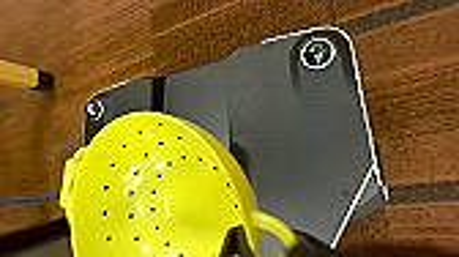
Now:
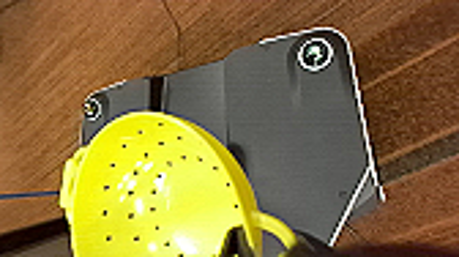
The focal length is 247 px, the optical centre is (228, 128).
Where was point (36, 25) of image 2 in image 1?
out of view
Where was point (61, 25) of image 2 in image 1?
out of view
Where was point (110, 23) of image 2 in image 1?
out of view
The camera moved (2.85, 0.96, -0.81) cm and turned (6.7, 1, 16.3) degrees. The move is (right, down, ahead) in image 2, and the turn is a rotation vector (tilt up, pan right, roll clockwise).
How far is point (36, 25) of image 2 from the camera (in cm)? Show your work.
In image 1: out of view, so can't triangulate
Estimated depth ~ 114.1 cm
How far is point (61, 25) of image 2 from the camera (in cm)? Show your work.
In image 1: out of view, so can't triangulate
Estimated depth ~ 107.9 cm
